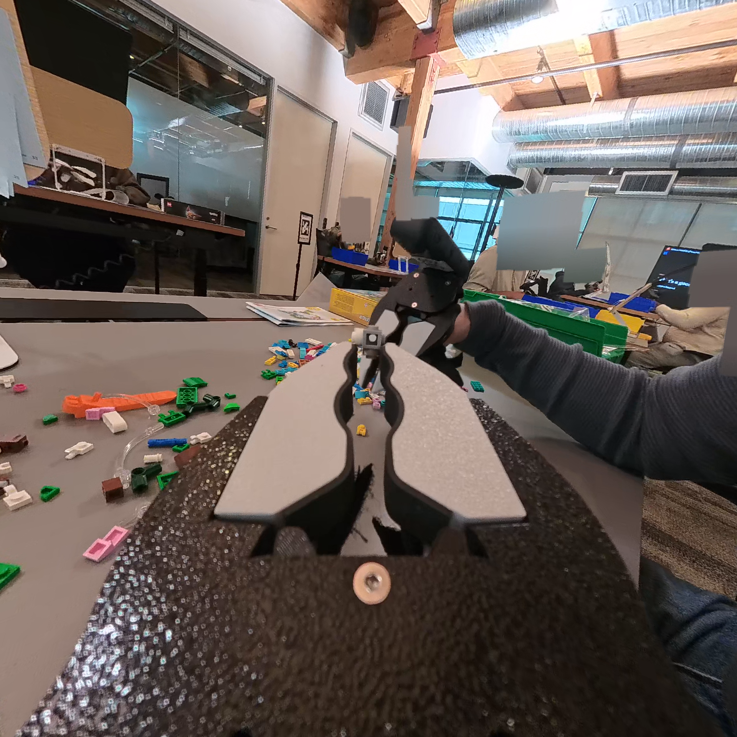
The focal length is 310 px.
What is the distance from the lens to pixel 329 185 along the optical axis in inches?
171.87

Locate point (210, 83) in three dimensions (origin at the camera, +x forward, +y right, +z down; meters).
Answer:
(3.106, -1.590, -2.863)

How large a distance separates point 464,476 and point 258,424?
55mm

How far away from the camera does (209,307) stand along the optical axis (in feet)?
1.94

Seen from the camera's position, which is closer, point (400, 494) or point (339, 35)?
point (400, 494)

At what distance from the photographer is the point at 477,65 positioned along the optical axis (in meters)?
3.77

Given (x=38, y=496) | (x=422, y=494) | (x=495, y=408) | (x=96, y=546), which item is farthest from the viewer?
(x=495, y=408)

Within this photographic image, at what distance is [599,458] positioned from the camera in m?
0.34

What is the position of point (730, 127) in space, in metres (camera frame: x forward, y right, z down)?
(3.151, 3.687, -2.459)

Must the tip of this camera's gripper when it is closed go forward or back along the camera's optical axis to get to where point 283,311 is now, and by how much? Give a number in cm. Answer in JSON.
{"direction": "forward", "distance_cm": 51.8}

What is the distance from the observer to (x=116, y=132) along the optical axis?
1235mm

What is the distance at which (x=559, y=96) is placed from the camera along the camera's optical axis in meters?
4.37

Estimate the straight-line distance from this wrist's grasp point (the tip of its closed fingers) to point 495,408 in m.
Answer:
0.33

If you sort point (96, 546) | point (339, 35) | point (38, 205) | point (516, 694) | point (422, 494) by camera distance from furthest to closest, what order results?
point (339, 35)
point (38, 205)
point (96, 546)
point (422, 494)
point (516, 694)

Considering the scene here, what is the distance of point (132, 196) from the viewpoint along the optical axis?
1.62m

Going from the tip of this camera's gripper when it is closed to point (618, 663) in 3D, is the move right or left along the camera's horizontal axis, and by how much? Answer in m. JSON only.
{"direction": "right", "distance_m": 0.034}

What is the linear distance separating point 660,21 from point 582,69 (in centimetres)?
74.6

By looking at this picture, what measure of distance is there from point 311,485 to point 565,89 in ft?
20.68

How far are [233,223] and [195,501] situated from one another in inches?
175.33

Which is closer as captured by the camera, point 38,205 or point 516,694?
point 516,694

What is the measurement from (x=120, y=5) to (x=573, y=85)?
5066 millimetres

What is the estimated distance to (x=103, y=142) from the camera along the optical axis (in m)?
1.23

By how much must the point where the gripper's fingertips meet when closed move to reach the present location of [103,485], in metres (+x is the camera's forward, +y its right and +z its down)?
(0.031, -0.150, 0.075)

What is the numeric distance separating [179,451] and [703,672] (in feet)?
1.42

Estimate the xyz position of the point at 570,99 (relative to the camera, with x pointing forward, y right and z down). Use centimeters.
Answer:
(442.1, 289.5, -384.4)

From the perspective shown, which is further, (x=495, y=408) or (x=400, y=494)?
(x=495, y=408)

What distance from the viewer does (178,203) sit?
170.2 centimetres
